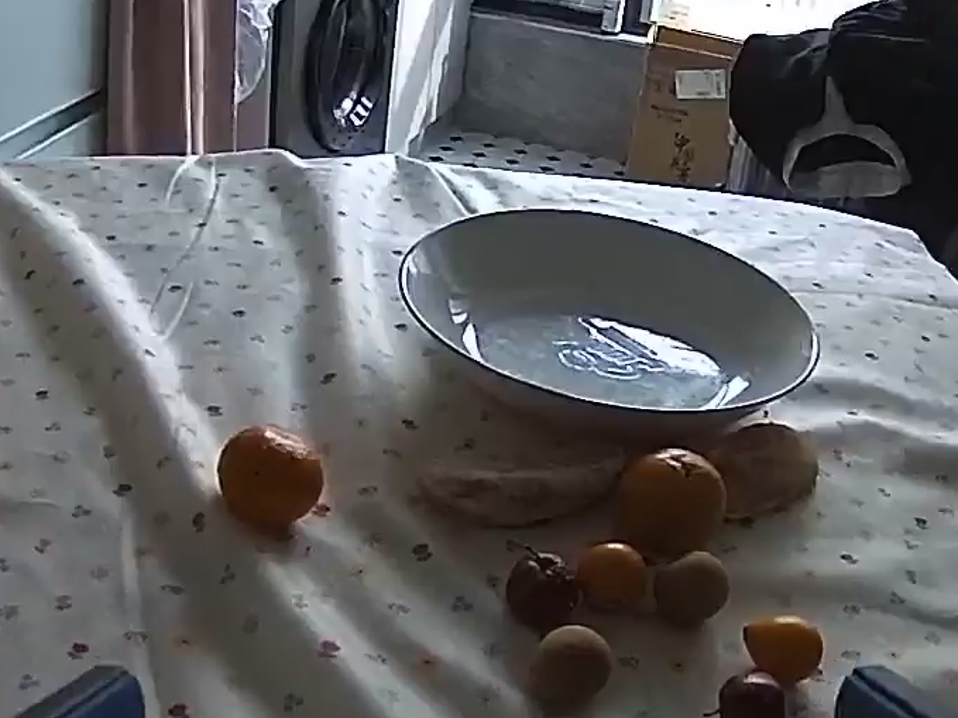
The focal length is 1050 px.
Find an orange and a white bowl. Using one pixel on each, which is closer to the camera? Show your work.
Orange: pixel (267, 473), depth ≈ 37.8 cm
White bowl: pixel (613, 327), depth ≈ 54.9 cm
Compare the depths: 37.8 < 54.9
Answer: orange
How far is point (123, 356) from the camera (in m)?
0.456
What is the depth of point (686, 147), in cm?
265.1
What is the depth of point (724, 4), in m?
2.868
